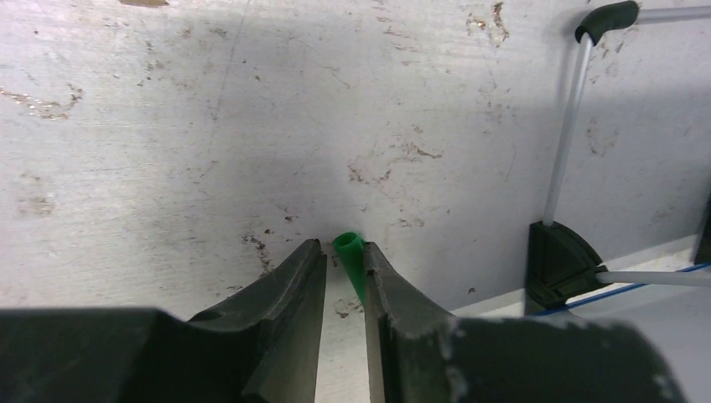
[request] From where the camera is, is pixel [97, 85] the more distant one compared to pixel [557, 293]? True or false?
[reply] false
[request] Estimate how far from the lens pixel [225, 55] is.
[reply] It's roughly 0.117 meters from the lens.
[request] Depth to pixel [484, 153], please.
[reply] Its depth is about 0.164 meters.
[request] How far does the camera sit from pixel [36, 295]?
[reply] 0.123 meters from the camera.
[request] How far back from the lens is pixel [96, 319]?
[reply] About 0.034 meters from the camera.
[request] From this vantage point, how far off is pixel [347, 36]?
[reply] Maybe 0.127 meters.
